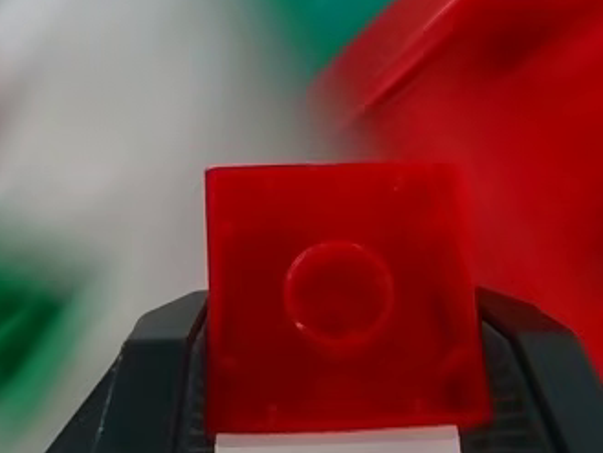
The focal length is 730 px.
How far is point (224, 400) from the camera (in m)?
0.082
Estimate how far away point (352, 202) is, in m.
0.087
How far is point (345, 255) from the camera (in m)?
0.085
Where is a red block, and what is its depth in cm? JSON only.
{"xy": [345, 329], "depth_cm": 8.4}
